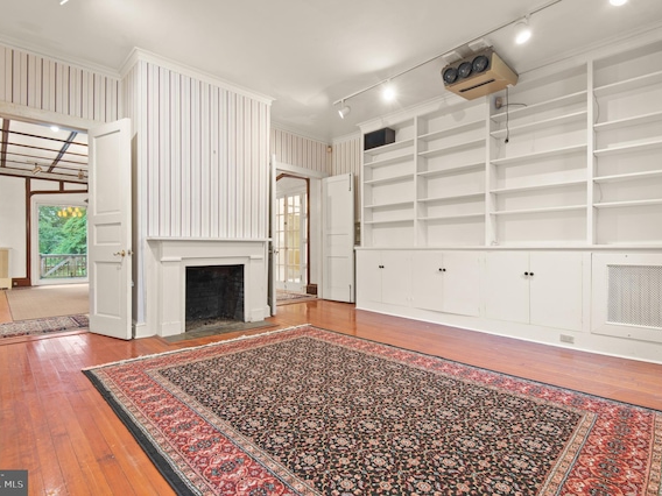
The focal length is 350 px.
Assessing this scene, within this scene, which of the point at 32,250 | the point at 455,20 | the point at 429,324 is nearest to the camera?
the point at 455,20

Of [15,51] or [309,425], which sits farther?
[15,51]

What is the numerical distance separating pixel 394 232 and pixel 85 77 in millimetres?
4348

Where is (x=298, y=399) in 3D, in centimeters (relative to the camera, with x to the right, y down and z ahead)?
(-20, 92, 212)

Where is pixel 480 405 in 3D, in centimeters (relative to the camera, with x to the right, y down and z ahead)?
(87, 92, 209)

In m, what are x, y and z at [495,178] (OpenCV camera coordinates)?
(1.95, -0.82, 4.26)

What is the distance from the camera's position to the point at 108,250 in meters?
3.59

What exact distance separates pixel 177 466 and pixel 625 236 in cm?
412

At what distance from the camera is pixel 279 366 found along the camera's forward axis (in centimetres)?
274

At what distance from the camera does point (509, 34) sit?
340cm

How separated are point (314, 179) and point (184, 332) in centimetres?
404

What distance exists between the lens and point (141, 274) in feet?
12.0

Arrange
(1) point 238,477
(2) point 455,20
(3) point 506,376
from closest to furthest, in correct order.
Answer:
(1) point 238,477
(3) point 506,376
(2) point 455,20

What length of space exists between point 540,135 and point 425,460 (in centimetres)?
382

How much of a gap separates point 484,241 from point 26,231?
10465mm

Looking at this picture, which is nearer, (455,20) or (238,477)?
(238,477)

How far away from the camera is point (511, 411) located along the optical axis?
2016mm

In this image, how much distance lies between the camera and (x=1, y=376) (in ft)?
8.03

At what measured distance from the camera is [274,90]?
4.58m

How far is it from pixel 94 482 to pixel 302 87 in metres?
4.38

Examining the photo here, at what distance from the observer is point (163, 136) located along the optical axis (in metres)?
3.80

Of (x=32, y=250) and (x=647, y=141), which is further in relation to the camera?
(x=32, y=250)

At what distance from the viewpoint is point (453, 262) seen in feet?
14.2
